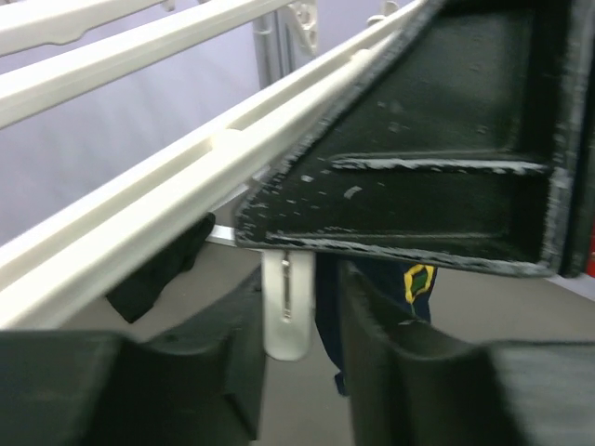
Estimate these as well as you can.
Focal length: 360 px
Operator: Give me the depth of the small white clip at (288, 269). No need to be exact. Tell me briefly.
Robot: The camera sees the small white clip at (288, 269) at a depth of 116 millimeters.
